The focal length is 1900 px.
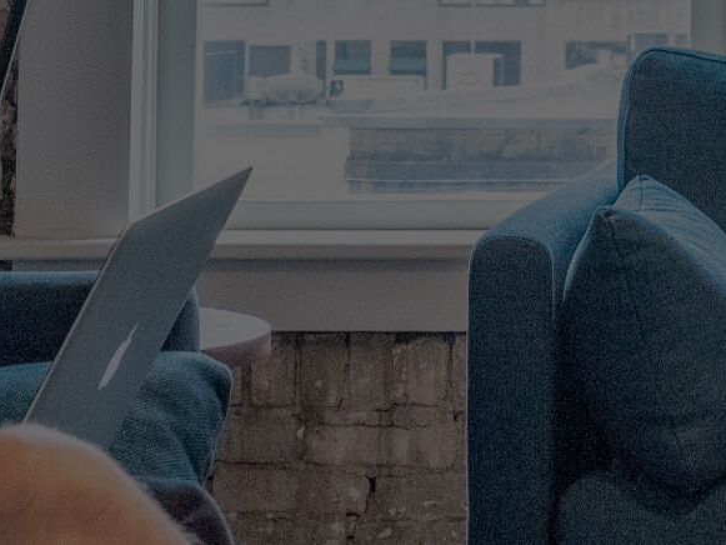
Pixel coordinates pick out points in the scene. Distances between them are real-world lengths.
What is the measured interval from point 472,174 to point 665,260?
3.81ft

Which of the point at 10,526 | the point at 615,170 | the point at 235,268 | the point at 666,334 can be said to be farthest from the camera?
the point at 235,268

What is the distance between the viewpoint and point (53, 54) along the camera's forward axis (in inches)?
102

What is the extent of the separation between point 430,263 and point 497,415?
102 centimetres

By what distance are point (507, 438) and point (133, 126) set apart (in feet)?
4.18

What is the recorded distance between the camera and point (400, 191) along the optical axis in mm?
2690

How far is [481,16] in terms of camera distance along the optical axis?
264cm

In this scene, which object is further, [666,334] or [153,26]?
[153,26]

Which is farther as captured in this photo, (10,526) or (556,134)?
(556,134)

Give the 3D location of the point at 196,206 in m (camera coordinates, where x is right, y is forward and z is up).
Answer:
(-0.09, 1.08, 0.04)

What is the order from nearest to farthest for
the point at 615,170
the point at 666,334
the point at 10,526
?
the point at 10,526 < the point at 666,334 < the point at 615,170

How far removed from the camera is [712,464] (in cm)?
153

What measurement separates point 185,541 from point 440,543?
182cm

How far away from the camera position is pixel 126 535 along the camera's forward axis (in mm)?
756

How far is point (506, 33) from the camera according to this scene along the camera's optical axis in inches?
104

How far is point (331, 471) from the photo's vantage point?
2609mm

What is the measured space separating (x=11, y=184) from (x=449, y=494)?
2.33 ft

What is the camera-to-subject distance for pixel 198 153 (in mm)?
2732

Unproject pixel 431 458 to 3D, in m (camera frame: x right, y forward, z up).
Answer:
(0.10, 2.58, -0.25)

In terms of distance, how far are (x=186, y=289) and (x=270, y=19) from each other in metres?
1.49

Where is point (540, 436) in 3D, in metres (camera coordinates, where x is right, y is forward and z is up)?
(0.14, 1.48, -0.13)

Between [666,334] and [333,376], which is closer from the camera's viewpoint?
[666,334]

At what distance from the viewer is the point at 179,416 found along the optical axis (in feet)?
5.12
